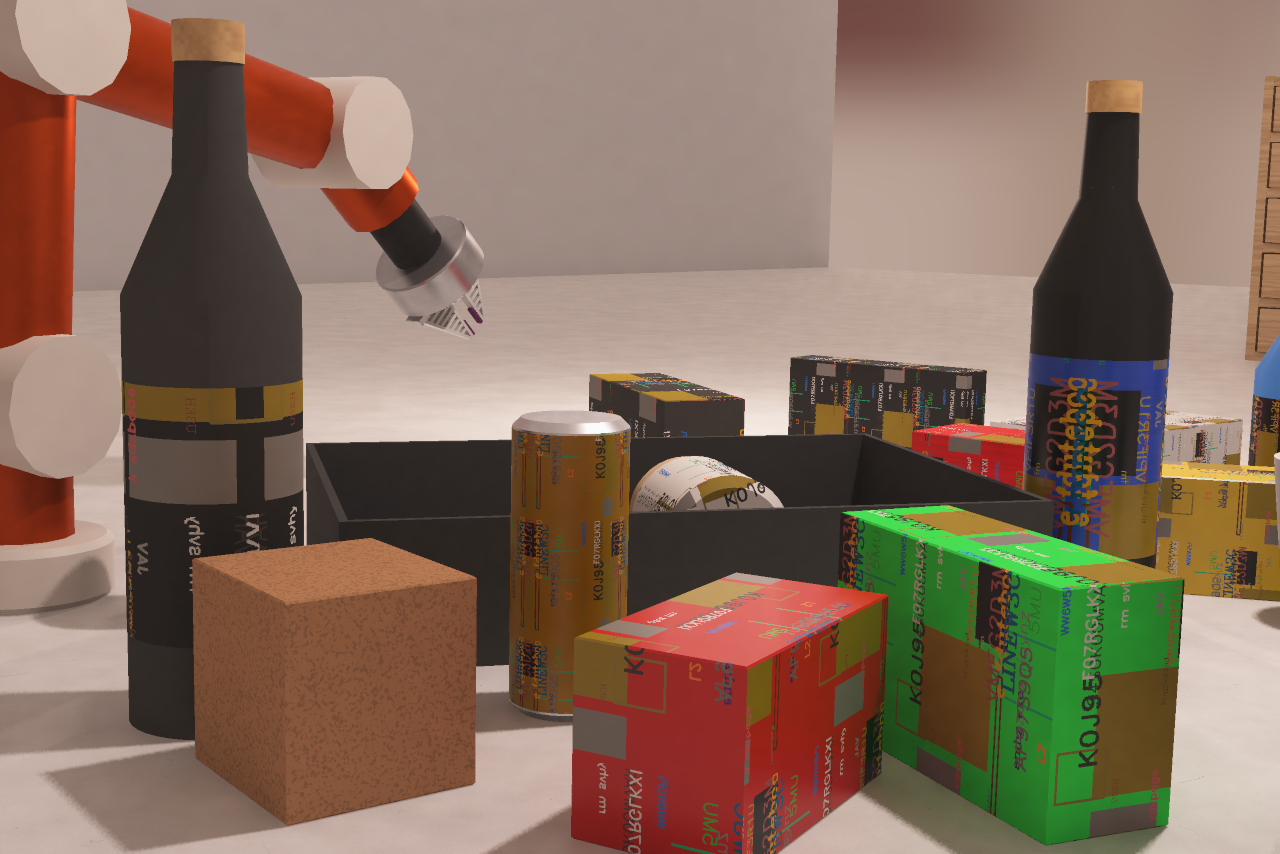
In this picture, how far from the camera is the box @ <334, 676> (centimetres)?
About 60.5 cm.
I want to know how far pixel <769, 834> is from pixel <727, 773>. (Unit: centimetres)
That's roughly 3.6 cm.
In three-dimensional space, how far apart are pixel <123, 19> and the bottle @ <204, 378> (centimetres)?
Straight line: 33.5 cm.
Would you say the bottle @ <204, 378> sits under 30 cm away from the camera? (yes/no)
No.
